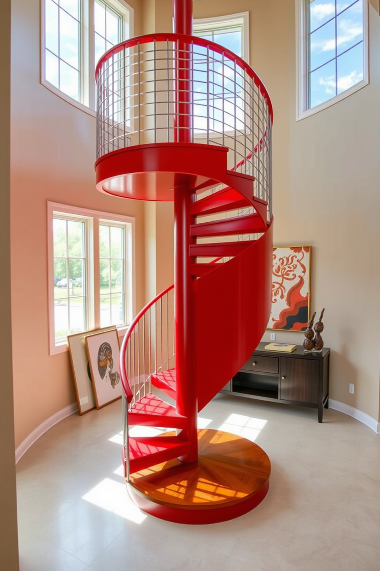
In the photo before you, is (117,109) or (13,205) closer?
(13,205)

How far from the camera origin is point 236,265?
8.82ft

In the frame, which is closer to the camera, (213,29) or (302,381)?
(302,381)

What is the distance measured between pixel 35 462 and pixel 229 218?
2647mm

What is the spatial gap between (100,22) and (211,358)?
457 cm

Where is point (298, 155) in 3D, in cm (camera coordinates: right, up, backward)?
(136, 162, -470)

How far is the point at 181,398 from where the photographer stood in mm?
3091

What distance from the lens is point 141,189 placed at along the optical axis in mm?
3116

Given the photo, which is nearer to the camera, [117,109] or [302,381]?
[302,381]

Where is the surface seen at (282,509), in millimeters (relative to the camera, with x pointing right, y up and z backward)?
(657, -1594, -2674)

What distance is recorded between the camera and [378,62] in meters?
3.70

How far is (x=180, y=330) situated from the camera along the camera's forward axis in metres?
3.05

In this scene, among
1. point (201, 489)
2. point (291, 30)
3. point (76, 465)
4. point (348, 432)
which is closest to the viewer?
point (201, 489)

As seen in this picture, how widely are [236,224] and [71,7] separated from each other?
345 cm

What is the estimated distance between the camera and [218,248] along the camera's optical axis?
292 centimetres

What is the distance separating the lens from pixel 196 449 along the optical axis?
310 cm

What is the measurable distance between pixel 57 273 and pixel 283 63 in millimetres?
3836

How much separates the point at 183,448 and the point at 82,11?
4.90m

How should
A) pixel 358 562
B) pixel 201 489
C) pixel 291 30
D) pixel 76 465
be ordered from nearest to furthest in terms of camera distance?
pixel 358 562, pixel 201 489, pixel 76 465, pixel 291 30

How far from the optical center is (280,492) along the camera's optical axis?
2.88 m

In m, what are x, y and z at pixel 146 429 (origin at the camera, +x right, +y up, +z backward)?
(-0.44, -1.49, -3.87)

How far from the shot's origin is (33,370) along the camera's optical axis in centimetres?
369

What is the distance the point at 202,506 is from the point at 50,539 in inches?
38.8
